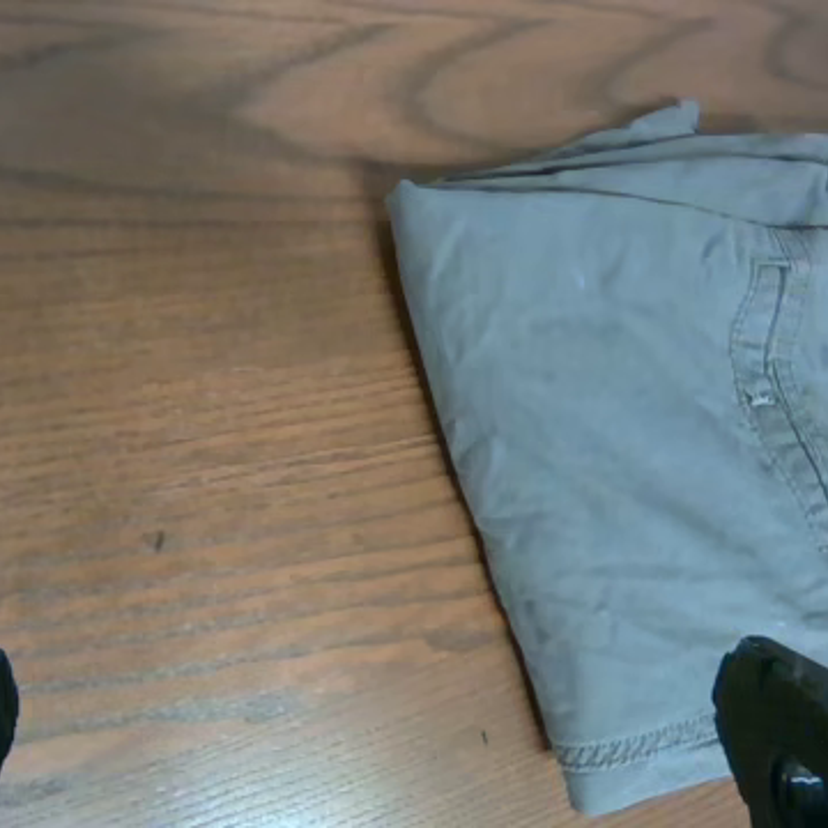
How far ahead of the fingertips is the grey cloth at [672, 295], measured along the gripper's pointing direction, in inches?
10.9
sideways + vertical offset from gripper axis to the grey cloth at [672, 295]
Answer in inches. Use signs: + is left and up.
[-5.7, -1.3]
